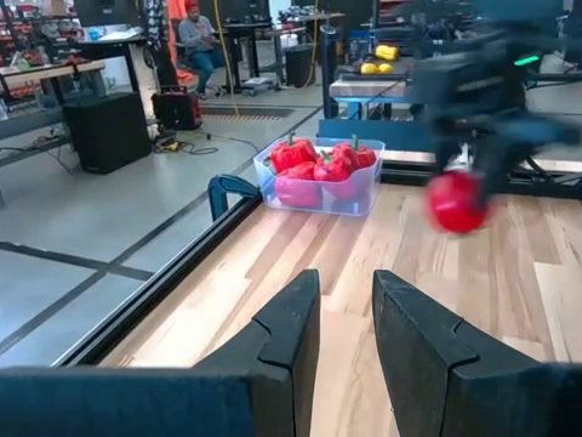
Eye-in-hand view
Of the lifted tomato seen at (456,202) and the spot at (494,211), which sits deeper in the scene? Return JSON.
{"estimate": "spot at (494,211)"}
